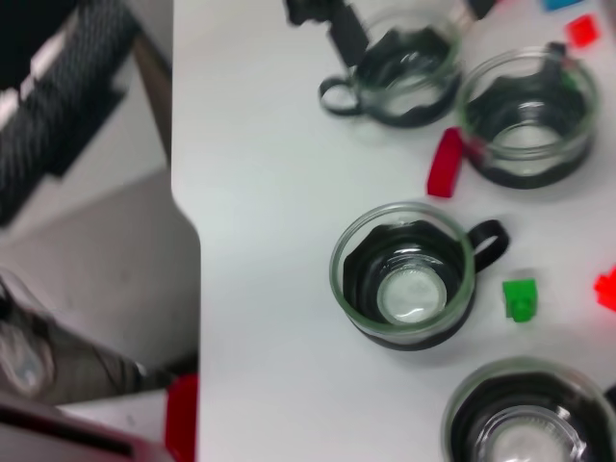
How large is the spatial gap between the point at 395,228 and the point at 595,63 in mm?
179

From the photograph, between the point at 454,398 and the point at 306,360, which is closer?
the point at 454,398

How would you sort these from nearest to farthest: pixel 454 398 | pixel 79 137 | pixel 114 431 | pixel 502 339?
pixel 454 398 < pixel 502 339 < pixel 114 431 < pixel 79 137

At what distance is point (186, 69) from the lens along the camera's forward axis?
1.685 feet

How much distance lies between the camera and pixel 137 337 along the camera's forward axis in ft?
3.417

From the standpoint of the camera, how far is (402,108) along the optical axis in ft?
1.238

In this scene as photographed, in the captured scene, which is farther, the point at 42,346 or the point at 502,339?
the point at 42,346

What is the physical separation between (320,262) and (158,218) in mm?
498

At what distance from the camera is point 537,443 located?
0.943 feet

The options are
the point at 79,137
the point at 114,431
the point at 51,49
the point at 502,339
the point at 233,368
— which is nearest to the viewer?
the point at 502,339

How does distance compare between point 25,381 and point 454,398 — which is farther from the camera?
point 25,381

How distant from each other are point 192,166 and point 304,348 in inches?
7.23

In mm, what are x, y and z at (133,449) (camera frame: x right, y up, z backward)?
(-220, -263, -717)

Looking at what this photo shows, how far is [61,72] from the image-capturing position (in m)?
0.884

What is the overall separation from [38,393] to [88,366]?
0.417ft

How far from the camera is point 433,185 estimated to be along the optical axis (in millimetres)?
359

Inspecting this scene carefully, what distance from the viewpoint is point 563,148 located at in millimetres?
312

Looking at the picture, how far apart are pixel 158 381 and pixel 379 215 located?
98.5 cm

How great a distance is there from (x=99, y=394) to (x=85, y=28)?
724 mm

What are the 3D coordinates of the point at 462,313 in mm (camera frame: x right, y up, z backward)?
(77, -41, -301)

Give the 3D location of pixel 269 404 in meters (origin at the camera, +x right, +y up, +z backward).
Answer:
(-0.026, -0.100, -0.340)

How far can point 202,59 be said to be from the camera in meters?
0.514

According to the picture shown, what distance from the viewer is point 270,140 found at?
44.1cm
